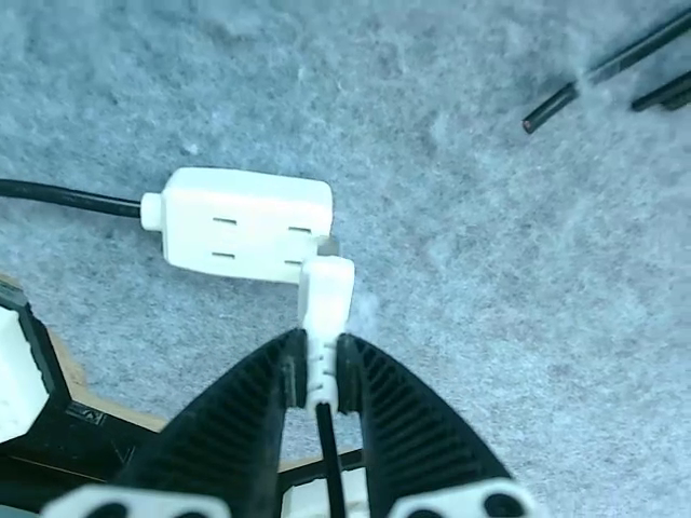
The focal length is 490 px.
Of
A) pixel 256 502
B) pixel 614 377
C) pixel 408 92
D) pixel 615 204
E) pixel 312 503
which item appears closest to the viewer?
pixel 256 502

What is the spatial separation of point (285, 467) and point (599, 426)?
0.494 ft

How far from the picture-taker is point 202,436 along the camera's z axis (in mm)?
89

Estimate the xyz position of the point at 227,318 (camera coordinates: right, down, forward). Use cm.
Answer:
(-5.1, 2.3, 19.0)

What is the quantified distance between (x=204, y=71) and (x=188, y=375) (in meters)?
0.125

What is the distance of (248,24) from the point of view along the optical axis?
133 millimetres

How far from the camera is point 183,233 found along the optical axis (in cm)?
14.9

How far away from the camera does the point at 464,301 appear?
185mm

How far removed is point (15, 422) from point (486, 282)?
7.67 inches

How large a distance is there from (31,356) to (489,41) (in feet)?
0.669

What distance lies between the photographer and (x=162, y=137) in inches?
5.92

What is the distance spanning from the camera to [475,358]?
20.1 cm

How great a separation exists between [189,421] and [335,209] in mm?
90

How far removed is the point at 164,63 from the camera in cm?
13.9

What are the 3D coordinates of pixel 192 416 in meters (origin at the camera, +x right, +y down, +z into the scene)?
(-0.032, 0.030, 0.093)

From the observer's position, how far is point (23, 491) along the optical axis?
22.8 cm

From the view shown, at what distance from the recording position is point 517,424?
0.224 meters

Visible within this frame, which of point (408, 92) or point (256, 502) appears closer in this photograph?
point (256, 502)

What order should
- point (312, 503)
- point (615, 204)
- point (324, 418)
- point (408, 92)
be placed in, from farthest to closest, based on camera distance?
point (312, 503), point (615, 204), point (408, 92), point (324, 418)

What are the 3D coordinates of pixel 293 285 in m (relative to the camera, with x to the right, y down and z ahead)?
(-0.024, 0.010, 0.181)

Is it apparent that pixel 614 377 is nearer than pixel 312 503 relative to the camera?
Yes

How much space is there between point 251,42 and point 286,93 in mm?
16

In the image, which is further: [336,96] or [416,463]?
[336,96]
